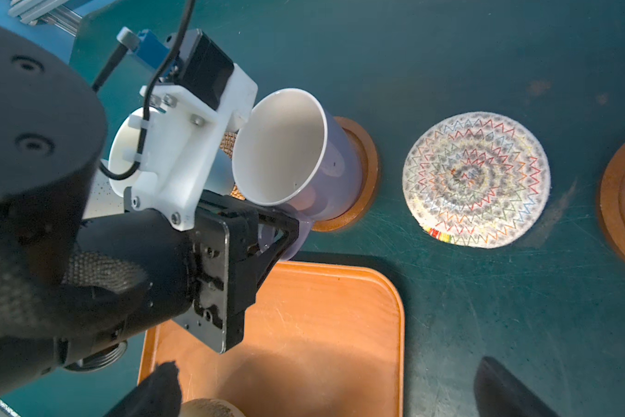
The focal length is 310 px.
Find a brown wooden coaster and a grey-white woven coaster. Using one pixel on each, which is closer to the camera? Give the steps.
Brown wooden coaster: pixel (369, 172), depth ≈ 28.7 cm
Grey-white woven coaster: pixel (476, 178), depth ≈ 24.9 cm
Comparison: 24.9 < 28.7
Closer to the camera: grey-white woven coaster
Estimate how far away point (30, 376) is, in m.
0.118
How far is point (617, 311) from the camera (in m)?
0.201
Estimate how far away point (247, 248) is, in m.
0.155
